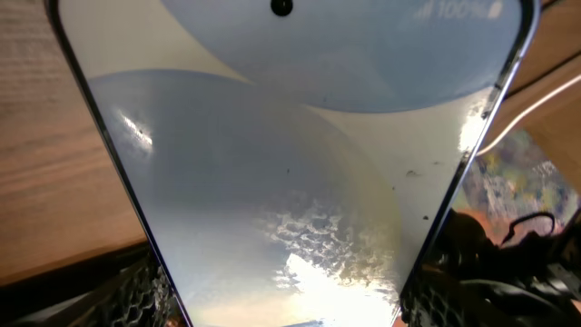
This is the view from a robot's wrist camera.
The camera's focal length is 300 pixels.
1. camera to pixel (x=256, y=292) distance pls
~9.1 centimeters
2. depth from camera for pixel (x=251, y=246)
~8.0 centimeters
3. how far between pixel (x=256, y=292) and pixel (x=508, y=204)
~103.0 centimeters
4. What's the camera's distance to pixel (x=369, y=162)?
~6.6 centimeters
